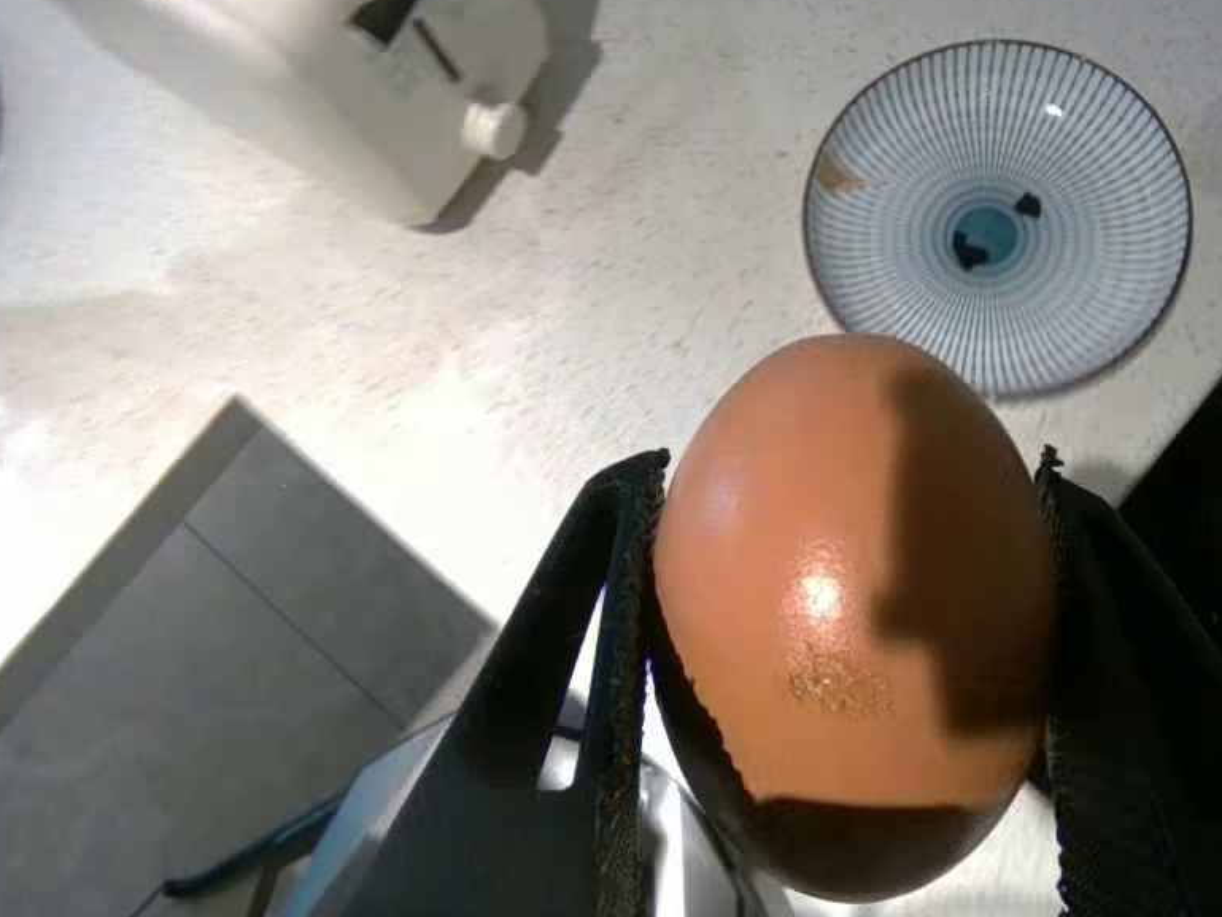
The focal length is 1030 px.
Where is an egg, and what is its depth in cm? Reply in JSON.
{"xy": [855, 614], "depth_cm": 8.9}
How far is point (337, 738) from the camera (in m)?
1.374
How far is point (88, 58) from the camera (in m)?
0.583
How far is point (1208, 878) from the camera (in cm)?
7.3
